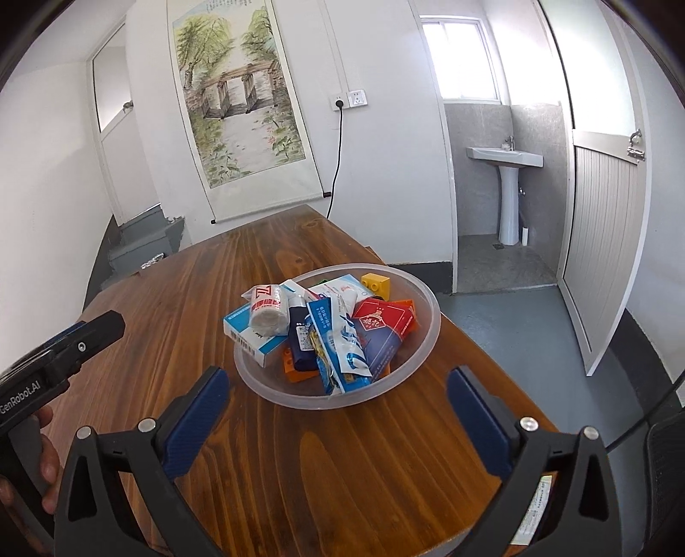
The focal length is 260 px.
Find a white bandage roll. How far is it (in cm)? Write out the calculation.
Location: (268, 311)
Edges: (268, 284), (268, 336)
Size in pixels = 336 - 284 = 52 px
True size: about 5.3 cm
Depth = focal length * true size / size in pixels = 260 * 5.3 / 52 = 26.5 cm
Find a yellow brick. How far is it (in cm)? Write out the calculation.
Location: (377, 285)
Edges: (361, 276), (390, 290)
Size in pixels = sqrt((390 - 361)^2 + (290 - 276)^2) = 32 px
True size: about 4.2 cm
Depth = focal length * true size / size in pixels = 260 * 4.2 / 32 = 34.1 cm
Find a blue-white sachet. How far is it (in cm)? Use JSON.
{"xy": [343, 347], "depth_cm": 21.2}
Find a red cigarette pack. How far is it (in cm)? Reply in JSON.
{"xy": [388, 330], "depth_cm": 24.2}
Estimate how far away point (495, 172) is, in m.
1.73
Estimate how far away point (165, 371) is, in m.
0.32
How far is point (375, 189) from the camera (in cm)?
125.2
